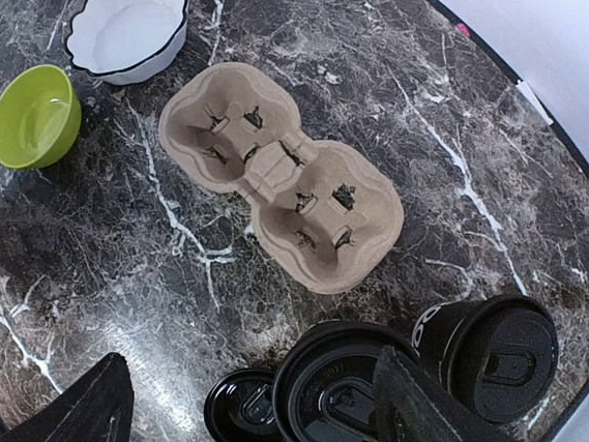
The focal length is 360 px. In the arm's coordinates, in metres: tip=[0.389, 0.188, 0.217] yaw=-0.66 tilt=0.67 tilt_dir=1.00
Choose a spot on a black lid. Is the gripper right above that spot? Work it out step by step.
Black lid: pixel (237, 406)
Spot straight below the gripper: (272, 307)
Gap right in the picture ~ -0.030 m
Gap up in the picture ~ -0.089 m
Picture right, in the arm's axes = (cos(yaw), sin(yaw)) = (cos(-0.66), sin(-0.66)) = (0.790, -0.613)
Picture up, in the arm's axes = (-sin(yaw), cos(yaw)) = (0.613, 0.790)
Move = gap right * picture right + gap up * picture up = -0.030 * (0.790, -0.613) + (-0.089) * (0.613, 0.790) = (-0.078, -0.052) m
Target = tip + move = (0.389, 0.188) + (-0.078, -0.052) = (0.311, 0.136) m
Length of the move = sqrt((-0.078)**2 + (-0.052)**2) = 0.094 m
Lined up (within 0.02 m)? 0.094 >= 0.02, so no
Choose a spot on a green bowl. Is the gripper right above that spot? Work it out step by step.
Green bowl: pixel (35, 125)
Spot straight below the gripper: (272, 307)
Gap right in the picture ~ -0.258 m
Gap up in the picture ~ 0.181 m
Picture right, in the arm's axes = (cos(yaw), sin(yaw)) = (cos(-0.66), sin(-0.66)) = (0.790, -0.613)
Picture up, in the arm's axes = (-sin(yaw), cos(yaw)) = (0.613, 0.790)
Move = gap right * picture right + gap up * picture up = -0.258 * (0.790, -0.613) + 0.181 * (0.613, 0.790) = (-0.093, 0.301) m
Target = tip + move = (0.389, 0.188) + (-0.093, 0.301) = (0.296, 0.489) m
Length of the move = sqrt((-0.093)**2 + 0.301**2) = 0.315 m
Lined up (within 0.02 m)? 0.315 >= 0.02, so no
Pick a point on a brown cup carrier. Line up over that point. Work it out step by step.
Brown cup carrier: pixel (327, 213)
Spot straight below the gripper: (272, 307)
Gap right in the picture ~ 0.049 m
Gap up in the picture ~ 0.080 m
Picture right, in the arm's axes = (cos(yaw), sin(yaw)) = (cos(-0.66), sin(-0.66)) = (0.790, -0.613)
Picture up, in the arm's axes = (-sin(yaw), cos(yaw)) = (0.613, 0.790)
Move = gap right * picture right + gap up * picture up = 0.049 * (0.790, -0.613) + 0.080 * (0.613, 0.790) = (0.088, 0.033) m
Target = tip + move = (0.389, 0.188) + (0.088, 0.033) = (0.477, 0.221) m
Length of the move = sqrt(0.088**2 + 0.033**2) = 0.094 m
Already lined up (within 0.02 m)? 0.094 >= 0.02, so no
